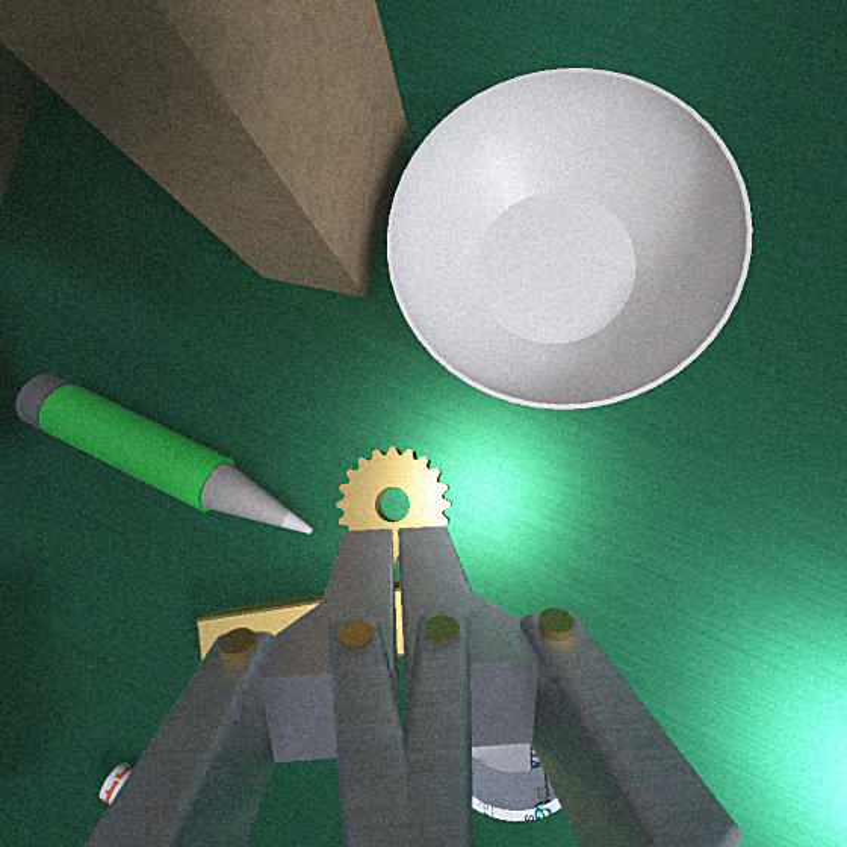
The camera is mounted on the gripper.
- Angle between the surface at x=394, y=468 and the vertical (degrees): 90
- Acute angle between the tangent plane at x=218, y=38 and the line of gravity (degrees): 0
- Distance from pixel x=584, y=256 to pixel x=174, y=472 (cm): 14.2
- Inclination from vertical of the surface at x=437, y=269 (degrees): 50
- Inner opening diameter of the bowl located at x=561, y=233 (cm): 9.5
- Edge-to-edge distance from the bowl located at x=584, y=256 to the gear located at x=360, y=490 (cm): 2.8
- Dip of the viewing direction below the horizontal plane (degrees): 80
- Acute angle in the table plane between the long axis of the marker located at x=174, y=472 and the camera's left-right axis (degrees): 24
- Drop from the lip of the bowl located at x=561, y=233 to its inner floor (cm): 2.4
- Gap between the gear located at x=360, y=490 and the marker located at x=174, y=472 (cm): 0.8
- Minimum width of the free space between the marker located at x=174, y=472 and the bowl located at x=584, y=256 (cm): 6.4
